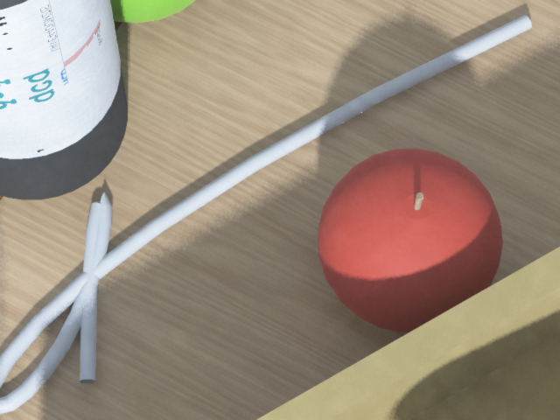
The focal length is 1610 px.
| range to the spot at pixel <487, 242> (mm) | 587 |
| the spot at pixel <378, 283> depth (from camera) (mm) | 581 |
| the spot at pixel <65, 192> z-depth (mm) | 648 |
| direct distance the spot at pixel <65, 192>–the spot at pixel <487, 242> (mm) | 175 |
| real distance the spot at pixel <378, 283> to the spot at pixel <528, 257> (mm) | 88 |
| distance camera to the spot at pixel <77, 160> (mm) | 629 |
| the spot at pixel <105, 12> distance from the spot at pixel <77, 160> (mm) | 78 |
